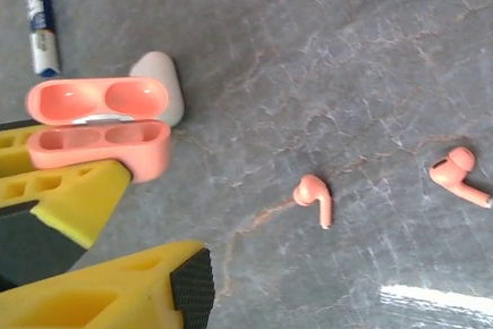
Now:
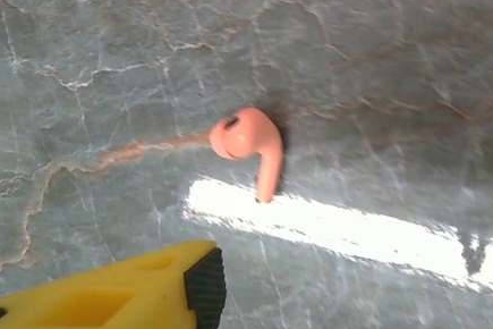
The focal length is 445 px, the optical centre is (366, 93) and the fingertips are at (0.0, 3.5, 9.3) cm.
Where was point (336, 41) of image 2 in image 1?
[342, 129]
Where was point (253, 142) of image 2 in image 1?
[311, 192]
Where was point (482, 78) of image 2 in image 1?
[415, 129]
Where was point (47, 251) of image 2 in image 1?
[236, 283]
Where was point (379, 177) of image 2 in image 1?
[380, 200]
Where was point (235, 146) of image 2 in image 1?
[303, 196]
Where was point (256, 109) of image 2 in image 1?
[312, 175]
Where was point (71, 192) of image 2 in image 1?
[242, 245]
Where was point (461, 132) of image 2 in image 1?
[413, 162]
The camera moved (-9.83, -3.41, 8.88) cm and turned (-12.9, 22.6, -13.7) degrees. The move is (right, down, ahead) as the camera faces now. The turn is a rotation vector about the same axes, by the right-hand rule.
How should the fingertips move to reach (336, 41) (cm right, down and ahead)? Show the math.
Match in image 1: (342, 129)
Lens distortion: small
Corrected for the turn = (342, 129) rotated by (12.9, -22.6, 13.7) degrees = (156, -4)
Shift in x = 156 - 336 = -180 px
Pixels from centre = 156 - 366 = -210 px
Depth = (focal length · move right - pixels from centre · move ahead) / shift = (445 · (-9.83) - (-210) · 8.88) / (-180) = (-4374.35 - (-1864.8)) / (-180) = -2509.55 / (-180) = 13.9 cm
Right of the camera = (x - centre x) · depth / focal length = (336 - 366) · 13.9 / 445 = -0.9 cm
Down from the camera = (y - centre y) · depth / focal length = (41 - 93) · 13.9 / 445 = -1.6 cm
From the fingertips = (right, down, depth) - fingertips = (-0.9, -1.6, 13.9) - (0.0, 3.5, 9.3) = (-0.9, -5.1, 4.6) cm
Between the fingers? no
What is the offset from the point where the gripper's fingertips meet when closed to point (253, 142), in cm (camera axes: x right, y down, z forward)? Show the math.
Match in image 1: (311, 192)
Lens distortion: small
Corrected for the turn = (311, 192) rotated by (12.9, -22.6, 13.7) degrees = (104, 56)
Shift in x = 104 - 253 = -149 px
Pixels from centre = 104 - 366 = -262 px
Depth = (focal length · move right - pixels from centre · move ahead) / shift = (445 · (-9.83) - (-262) · 8.88) / (-149) = (-4374.35 - (-2326.56)) / (-149) = -2047.79 / (-149) = 13.7 cm
Right of the camera = (x - centre x) · depth / focal length = (253 - 366) · 13.7 / 445 = -3.5 cm
Down from the camera = (y - centre y) · depth / focal length = (142 - 93) · 13.7 / 445 = 1.5 cm
From the fingertips = (right, down, depth) - fingertips = (-3.5, 1.5, 13.7) - (0.0, 3.5, 9.3) = (-3.5, -2.0, 4.4) cm
Between the fingers? no
